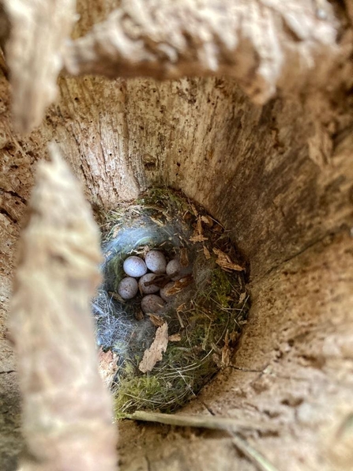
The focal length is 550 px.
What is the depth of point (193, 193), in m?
0.36
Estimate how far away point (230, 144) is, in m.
0.30
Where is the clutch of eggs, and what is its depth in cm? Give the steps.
Position in the image: (147, 279)
Edges: (131, 299), (165, 258)
Apparent size = sqrt((165 - 131)^2 + (299 - 258)^2) = 53 px
Real size ≈ 4.0 cm
Depth = focal length * real size / apparent size = 550 * 4.0 / 53 = 41.5 cm
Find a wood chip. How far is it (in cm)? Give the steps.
Position in the image: (155, 349)
Edges: (143, 372), (167, 324)
Apparent size = sqrt((167 - 143)^2 + (372 - 324)^2) = 54 px
Real size ≈ 3.7 cm
Depth = focal length * real size / apparent size = 550 * 3.7 / 54 = 37.7 cm
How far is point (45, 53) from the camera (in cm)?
21.2
